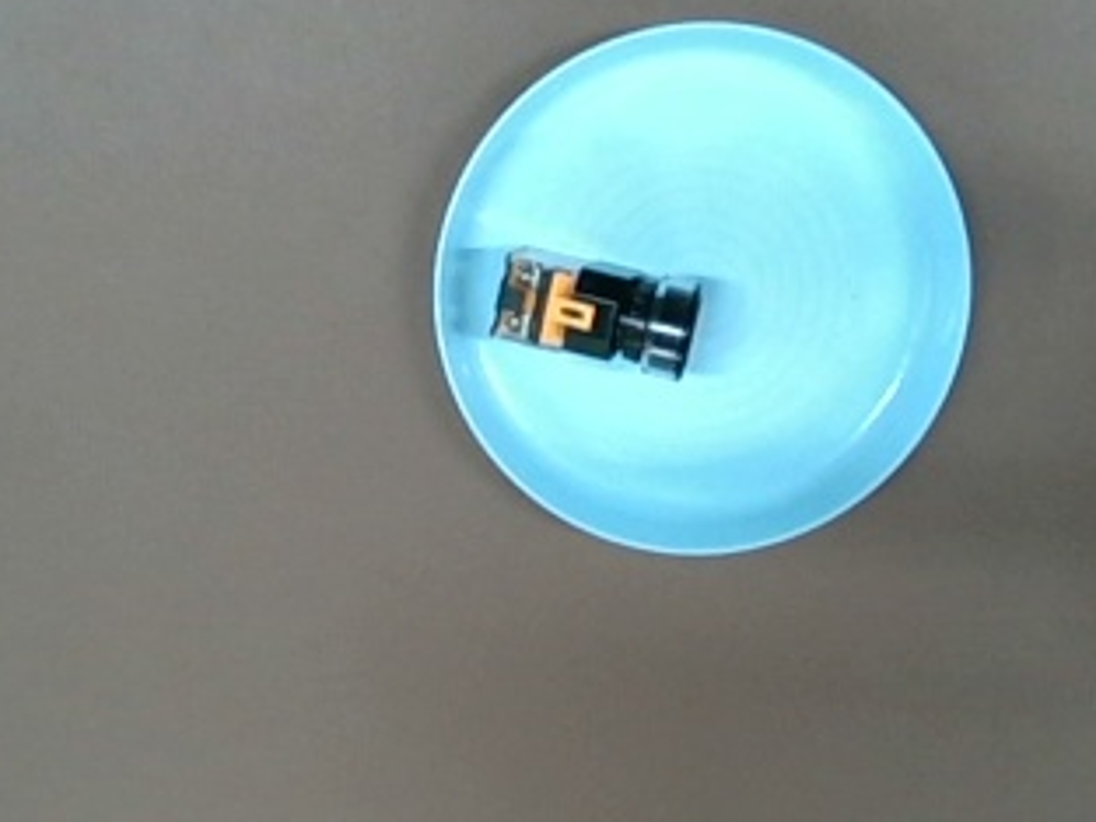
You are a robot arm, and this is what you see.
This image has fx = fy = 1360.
Question: what depth is the blue plate near [723, 152] at
Answer: 47.1 centimetres

Question: How wide should I open the fingers to get around the blue plate near [723, 152]?
Answer: 18.5 centimetres

